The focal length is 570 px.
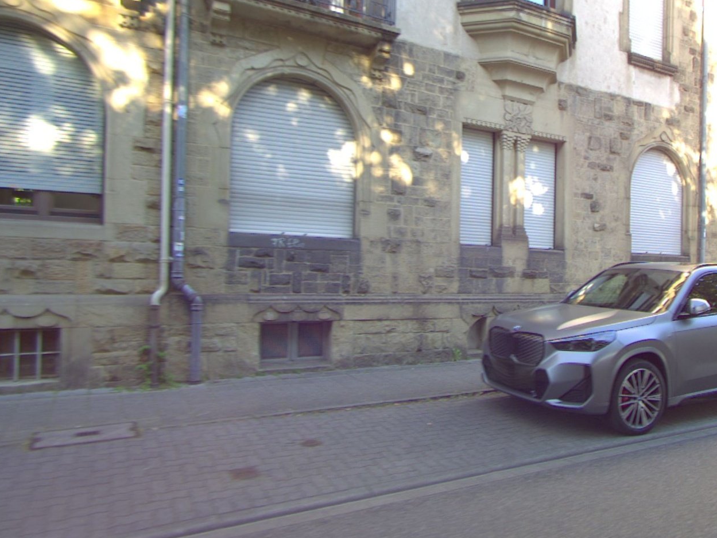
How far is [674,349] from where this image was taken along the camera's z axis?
527 centimetres

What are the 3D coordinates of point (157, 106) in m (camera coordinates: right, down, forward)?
(-2.37, -1.87, 7.11)

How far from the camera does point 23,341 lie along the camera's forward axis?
6879 millimetres

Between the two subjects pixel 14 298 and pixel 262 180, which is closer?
pixel 14 298

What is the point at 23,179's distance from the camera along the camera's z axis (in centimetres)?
689

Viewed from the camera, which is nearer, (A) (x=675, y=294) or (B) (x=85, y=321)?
(A) (x=675, y=294)

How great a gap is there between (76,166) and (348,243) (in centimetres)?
341

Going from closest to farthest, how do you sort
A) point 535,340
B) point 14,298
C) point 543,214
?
point 535,340 → point 14,298 → point 543,214

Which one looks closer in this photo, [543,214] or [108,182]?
[108,182]

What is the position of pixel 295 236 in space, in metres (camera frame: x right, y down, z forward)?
(-0.83, -0.43, 7.95)

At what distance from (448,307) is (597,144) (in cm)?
435

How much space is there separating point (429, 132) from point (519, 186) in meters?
2.12

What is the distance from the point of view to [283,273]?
25.4ft

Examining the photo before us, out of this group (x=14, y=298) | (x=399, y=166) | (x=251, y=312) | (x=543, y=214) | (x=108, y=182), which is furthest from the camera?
(x=543, y=214)

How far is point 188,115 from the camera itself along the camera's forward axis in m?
7.31

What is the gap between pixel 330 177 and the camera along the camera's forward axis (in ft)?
27.2

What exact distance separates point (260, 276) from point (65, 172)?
248 centimetres

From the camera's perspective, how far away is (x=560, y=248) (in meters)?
9.76

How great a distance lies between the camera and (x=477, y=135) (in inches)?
367

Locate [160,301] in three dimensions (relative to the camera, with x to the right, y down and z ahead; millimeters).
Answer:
(-2332, 375, 7134)

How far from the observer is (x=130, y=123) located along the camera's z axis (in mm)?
7094

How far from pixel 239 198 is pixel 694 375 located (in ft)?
19.2

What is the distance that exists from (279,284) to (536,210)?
15.9 feet
